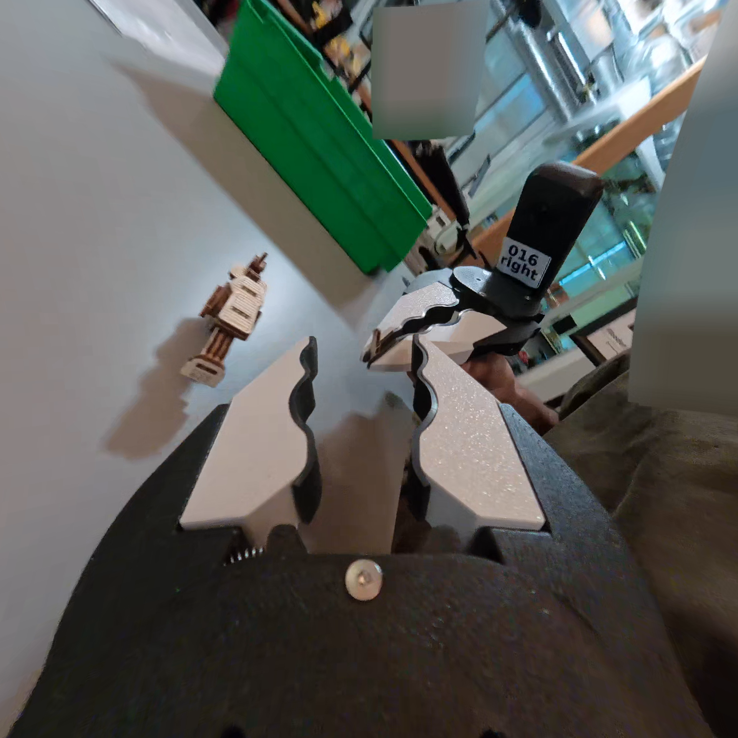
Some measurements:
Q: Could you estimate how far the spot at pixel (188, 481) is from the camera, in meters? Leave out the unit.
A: 0.070
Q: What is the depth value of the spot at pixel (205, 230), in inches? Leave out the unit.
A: 8.8
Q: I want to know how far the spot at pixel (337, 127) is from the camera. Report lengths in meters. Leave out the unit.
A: 0.331
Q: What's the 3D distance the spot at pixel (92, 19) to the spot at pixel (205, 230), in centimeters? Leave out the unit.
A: 22.2
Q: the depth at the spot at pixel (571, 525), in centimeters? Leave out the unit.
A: 6.2
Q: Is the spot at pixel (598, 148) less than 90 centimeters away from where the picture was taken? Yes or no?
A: No.
